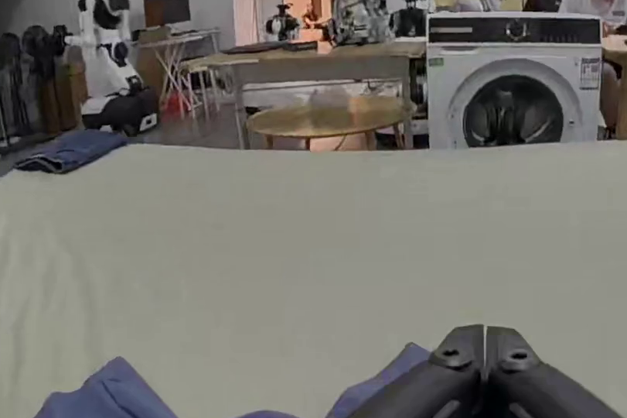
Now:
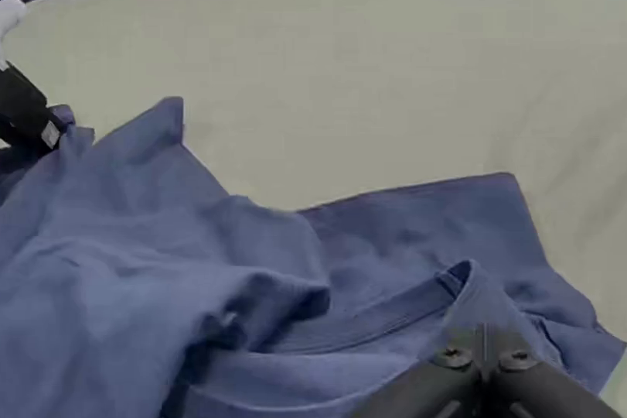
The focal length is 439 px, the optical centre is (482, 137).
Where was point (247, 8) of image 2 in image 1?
[368, 211]
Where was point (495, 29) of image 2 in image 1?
[617, 247]
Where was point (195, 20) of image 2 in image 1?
[317, 221]
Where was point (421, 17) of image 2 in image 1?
[546, 234]
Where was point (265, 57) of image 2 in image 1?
[408, 285]
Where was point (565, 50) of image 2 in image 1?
out of view
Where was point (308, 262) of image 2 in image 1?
out of view
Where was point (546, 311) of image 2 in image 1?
out of view
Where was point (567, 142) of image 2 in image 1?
out of view
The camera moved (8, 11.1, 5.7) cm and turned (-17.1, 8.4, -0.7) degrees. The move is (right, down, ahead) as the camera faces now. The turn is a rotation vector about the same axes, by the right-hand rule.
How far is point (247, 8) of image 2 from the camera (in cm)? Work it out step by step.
In image 1: (368, 211)
Lens distortion: too large to triangulate
Depth by eye ≈ 59.3 cm
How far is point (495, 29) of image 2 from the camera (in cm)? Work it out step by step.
In image 1: (617, 247)
Lens distortion: too large to triangulate
Depth by eye ≈ 54.6 cm
